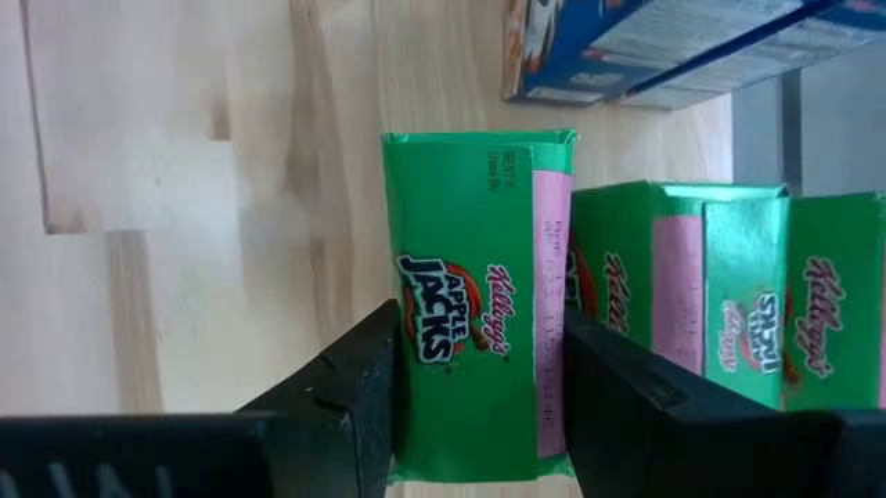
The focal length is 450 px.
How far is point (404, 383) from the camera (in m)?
0.09
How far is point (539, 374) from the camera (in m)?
0.09
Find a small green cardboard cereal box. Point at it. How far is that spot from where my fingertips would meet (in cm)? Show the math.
Where the fingertips would meet: at (482, 326), depth ~ 10.9 cm
Small green cardboard cereal box: at (478, 186), depth ~ 8.6 cm
Forward = object depth - fingertip depth = 8.6 - 10.9 = -2.3 cm
Right of the fingertips ~ -0.3 cm
Down from the fingertips ~ -3.0 cm
Straight-line distance = sqrt(forward**2 + right**2 + down**2) = sqrt((-2.3)**2 + (-0.3)**2 + (-3.0)**2) = 3.8 cm
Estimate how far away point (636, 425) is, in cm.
6.5
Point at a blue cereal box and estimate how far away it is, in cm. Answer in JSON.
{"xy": [589, 47], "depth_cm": 15.1}
